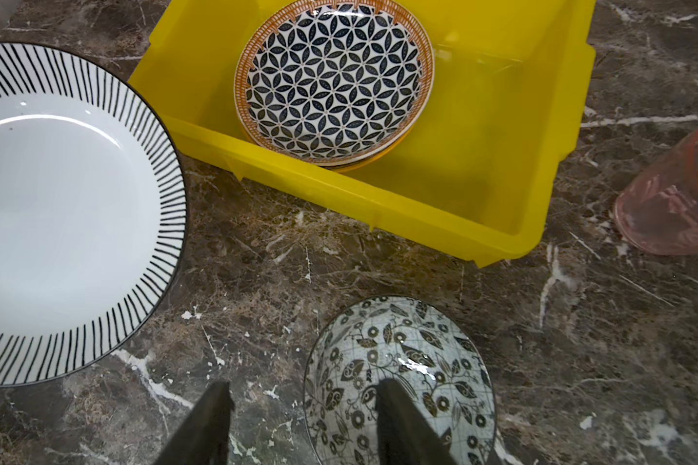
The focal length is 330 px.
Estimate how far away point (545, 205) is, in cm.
21.4
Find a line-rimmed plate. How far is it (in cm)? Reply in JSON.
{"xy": [9, 259], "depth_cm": 22.7}
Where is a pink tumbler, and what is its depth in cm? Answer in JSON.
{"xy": [682, 215], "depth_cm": 22.3}
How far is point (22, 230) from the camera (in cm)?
22.9
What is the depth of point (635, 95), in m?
0.324
